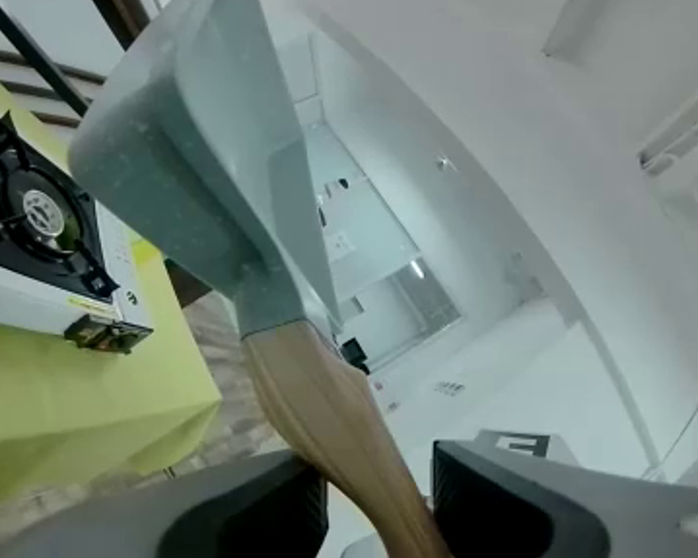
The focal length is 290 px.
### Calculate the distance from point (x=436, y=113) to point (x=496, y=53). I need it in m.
1.015 m

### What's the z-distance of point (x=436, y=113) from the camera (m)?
1.664 m

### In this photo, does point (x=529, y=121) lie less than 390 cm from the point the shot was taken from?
yep

